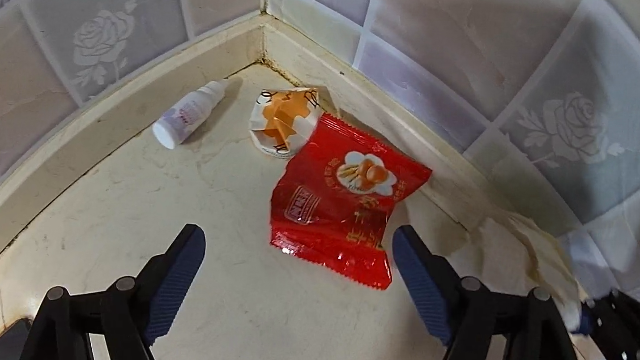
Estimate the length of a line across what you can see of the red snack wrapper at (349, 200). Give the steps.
Actual size ~ 6.8 cm
Edge pixels: (283, 173), (389, 217)
Size in the image = sqrt((389 - 283)**2 + (217 - 173)**2) = 115 px
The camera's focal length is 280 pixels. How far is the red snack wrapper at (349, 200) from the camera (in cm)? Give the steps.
Depth = focal length * actual size / size in the image = 280 * 6.8 / 115 = 16.6 cm
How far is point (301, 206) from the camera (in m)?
0.151
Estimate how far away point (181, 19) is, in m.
0.161
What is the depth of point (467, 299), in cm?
6.3
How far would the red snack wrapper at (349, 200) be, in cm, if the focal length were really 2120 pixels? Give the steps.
Depth = focal length * actual size / size in the image = 2120 * 6.8 / 115 = 125.4 cm
